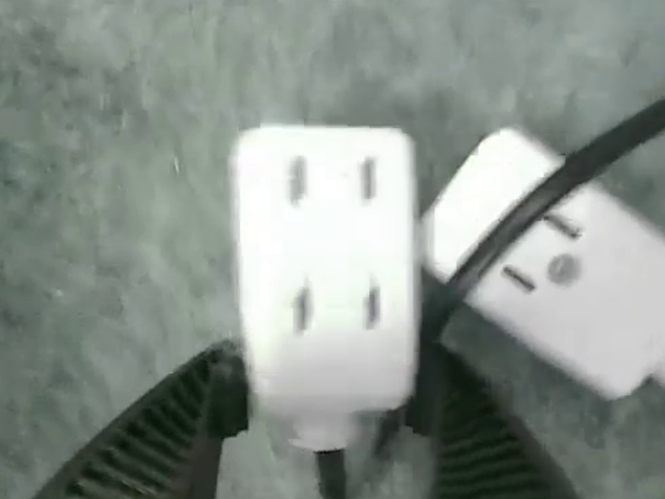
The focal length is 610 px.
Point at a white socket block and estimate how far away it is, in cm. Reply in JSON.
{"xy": [326, 265], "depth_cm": 10.8}
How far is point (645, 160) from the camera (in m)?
0.124
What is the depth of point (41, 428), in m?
0.145
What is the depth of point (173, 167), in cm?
13.7
